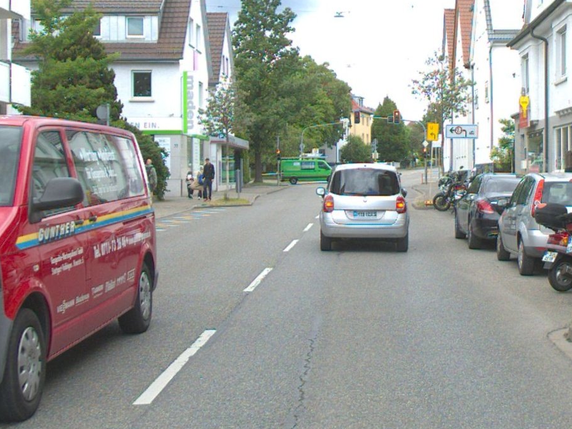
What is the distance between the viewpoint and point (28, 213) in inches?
275

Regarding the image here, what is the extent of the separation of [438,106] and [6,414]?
34.0 meters

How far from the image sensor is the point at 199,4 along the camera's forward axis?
58.2 m

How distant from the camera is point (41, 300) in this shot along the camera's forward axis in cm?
673

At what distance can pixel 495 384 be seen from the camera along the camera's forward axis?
735 cm

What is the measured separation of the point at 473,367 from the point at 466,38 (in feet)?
185

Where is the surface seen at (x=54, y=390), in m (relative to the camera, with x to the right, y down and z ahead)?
(-1.51, 1.10, 6.99)

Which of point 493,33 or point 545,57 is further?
point 493,33

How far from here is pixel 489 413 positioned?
21.1 feet

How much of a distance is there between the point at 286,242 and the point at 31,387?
47.9ft

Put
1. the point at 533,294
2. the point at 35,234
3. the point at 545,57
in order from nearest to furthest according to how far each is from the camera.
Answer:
the point at 35,234
the point at 533,294
the point at 545,57

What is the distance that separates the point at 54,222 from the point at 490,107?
1796 inches

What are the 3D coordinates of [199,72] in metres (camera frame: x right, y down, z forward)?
(-4.86, -7.66, 58.28)

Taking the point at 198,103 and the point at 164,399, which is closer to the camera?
the point at 164,399

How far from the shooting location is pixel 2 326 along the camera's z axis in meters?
6.48

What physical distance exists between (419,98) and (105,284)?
33302 mm

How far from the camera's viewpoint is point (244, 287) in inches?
530

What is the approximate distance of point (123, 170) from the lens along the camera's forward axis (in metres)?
9.38

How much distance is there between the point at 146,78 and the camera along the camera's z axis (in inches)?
2264

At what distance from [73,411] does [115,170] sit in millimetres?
2949

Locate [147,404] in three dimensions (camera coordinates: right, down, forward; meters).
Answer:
(-0.91, 1.20, 6.94)

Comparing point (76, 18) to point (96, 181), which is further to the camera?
point (76, 18)

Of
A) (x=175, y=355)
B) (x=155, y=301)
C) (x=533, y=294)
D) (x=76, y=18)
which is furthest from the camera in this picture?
(x=76, y=18)
